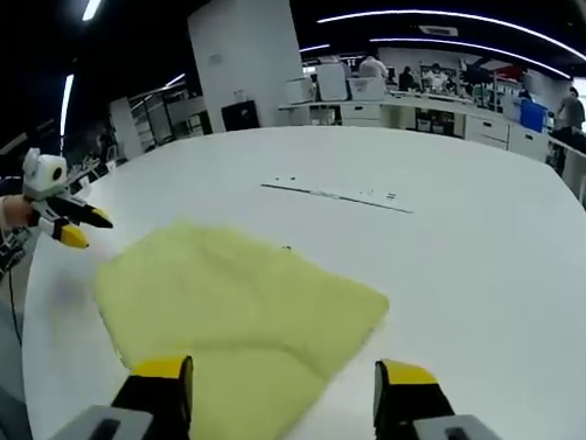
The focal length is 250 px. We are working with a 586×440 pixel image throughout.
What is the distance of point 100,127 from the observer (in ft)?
13.598

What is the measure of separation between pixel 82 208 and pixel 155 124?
6.110 meters

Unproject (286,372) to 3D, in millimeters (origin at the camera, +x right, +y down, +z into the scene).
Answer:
(-4, 111, 155)

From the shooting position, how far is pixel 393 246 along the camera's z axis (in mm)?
274

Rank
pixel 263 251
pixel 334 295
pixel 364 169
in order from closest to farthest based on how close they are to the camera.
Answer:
pixel 334 295 < pixel 263 251 < pixel 364 169

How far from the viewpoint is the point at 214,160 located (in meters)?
0.789

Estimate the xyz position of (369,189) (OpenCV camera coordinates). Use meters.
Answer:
(0.132, -0.054, 0.412)

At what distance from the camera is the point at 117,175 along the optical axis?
1.147m

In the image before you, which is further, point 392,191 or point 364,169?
point 364,169

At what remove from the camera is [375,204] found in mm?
367

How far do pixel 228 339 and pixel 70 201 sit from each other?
1.168 feet

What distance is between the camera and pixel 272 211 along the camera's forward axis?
1.294 ft

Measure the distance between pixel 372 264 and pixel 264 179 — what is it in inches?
13.49

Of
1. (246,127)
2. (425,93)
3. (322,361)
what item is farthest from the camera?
(425,93)

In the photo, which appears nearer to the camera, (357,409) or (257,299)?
(357,409)

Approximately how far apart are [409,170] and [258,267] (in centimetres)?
37.9

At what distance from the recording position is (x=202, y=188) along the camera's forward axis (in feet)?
1.836

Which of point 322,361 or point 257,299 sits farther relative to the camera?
point 257,299

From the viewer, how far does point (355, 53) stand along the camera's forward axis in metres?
4.596

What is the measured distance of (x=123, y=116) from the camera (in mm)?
4517

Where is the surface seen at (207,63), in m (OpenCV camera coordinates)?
(-1.054, -2.056, 2.576)

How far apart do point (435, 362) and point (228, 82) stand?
3.140 metres

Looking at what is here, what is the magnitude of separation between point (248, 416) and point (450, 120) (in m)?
4.706
